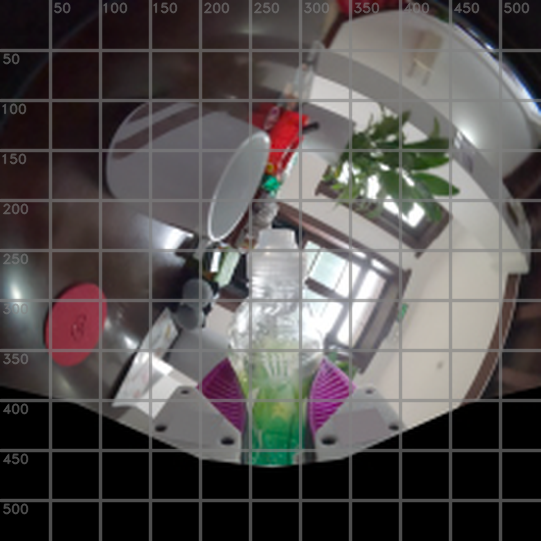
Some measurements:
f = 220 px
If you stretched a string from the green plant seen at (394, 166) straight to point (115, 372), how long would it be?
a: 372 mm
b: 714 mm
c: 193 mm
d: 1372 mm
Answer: b
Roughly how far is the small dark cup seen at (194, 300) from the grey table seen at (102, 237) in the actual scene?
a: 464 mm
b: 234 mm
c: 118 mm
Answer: b
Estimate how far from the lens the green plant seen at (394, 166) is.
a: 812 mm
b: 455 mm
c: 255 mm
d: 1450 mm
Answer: b
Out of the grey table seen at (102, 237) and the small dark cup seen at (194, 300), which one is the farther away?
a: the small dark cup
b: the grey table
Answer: a
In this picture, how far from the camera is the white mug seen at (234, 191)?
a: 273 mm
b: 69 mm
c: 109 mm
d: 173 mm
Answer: d
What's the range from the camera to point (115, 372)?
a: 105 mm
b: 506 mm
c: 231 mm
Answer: c
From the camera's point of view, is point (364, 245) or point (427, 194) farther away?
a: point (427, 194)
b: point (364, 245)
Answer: b
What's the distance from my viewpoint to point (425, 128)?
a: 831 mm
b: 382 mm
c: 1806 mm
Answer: a
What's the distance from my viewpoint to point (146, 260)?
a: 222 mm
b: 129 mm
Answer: a
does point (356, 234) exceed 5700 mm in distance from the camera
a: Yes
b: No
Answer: b
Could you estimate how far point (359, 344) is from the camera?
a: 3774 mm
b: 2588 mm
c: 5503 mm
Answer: a
